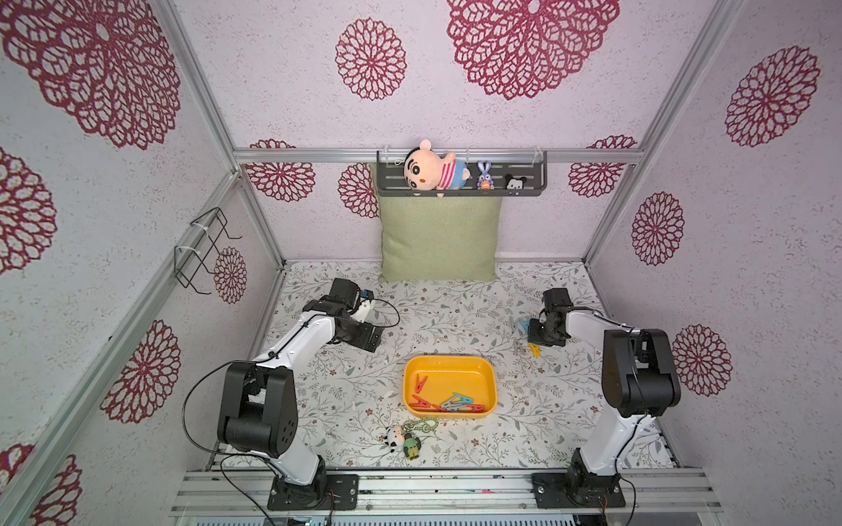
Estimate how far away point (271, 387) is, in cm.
45.6
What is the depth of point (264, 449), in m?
0.461
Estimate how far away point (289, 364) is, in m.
0.493
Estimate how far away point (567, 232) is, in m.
1.205
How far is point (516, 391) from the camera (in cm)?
91.9
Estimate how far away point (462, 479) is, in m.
0.784
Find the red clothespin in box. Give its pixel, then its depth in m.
(419, 384), 0.919 m
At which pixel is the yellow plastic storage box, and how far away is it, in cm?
(475, 377), 93.5 cm
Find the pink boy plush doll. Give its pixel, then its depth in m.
(425, 169), 0.857 m
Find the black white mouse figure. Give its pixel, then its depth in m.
(511, 183), 0.936 m
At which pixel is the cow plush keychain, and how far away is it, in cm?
(394, 437), 81.5 cm
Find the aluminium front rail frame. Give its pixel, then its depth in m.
(655, 492), 0.773 m
